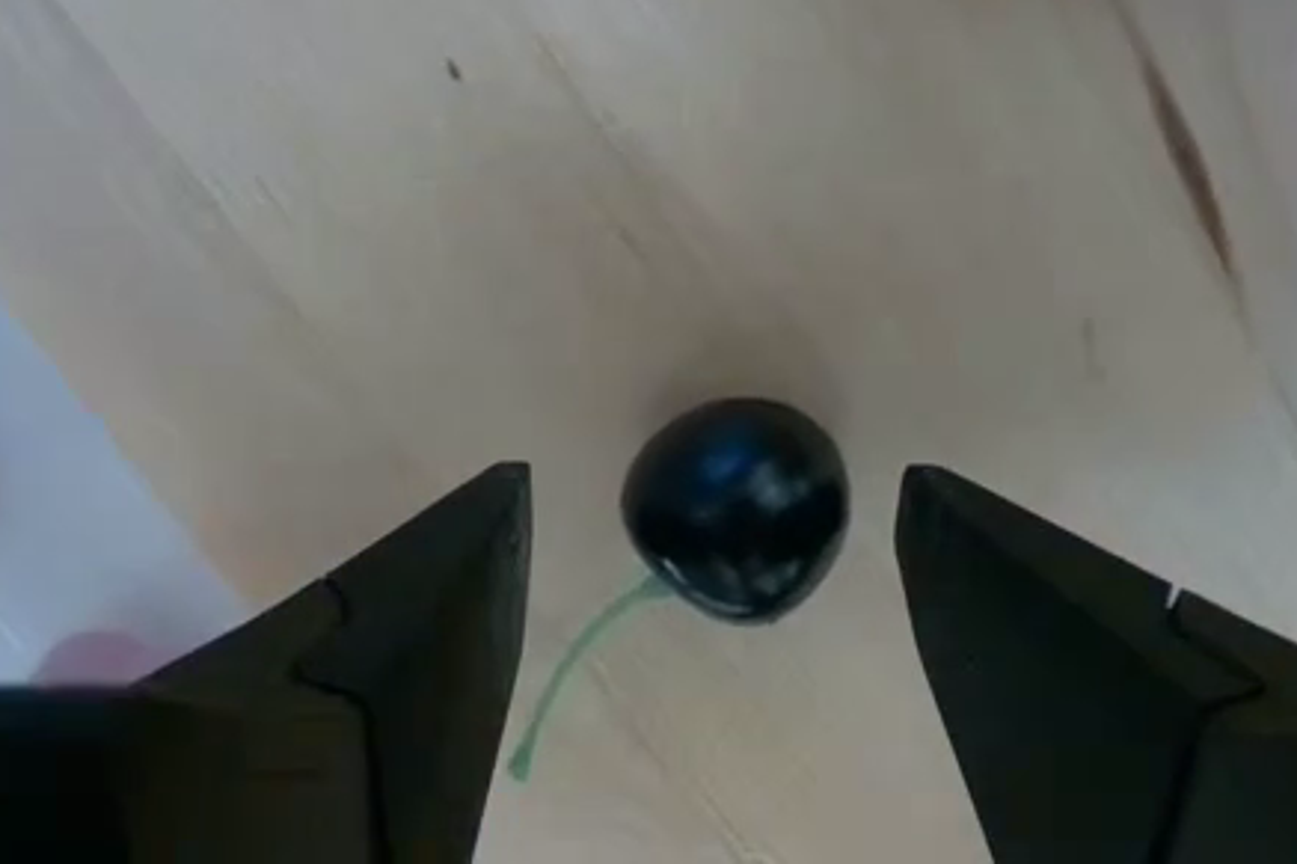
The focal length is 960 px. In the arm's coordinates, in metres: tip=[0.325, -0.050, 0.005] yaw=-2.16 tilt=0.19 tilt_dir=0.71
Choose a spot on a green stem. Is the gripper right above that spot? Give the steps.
Green stem: pixel (574, 654)
Where the gripper would land: (723, 506)
Gap right in the image ≈ -0.021 m
Gap up in the image ≈ -0.031 m
Image right, in the arm's axes = (cos(yaw), sin(yaw)) = (cos(-2.16), sin(-2.16)) = (-0.556, -0.831)
Image up, in the arm's axes = (-sin(yaw), cos(yaw)) = (0.831, -0.556)
Move = gap right * image right + gap up * image up = -0.021 * (-0.556, -0.831) + (-0.031) * (0.831, -0.556) = (-0.014, 0.035) m
Target = tip + move = (0.325, -0.050) + (-0.014, 0.035) = (0.311, -0.015) m
Distance to move = sqrt((-0.014)^2 + 0.035^2) = 0.038 m
Lined up (within 0.02 m)? 0.038 >= 0.02, so no
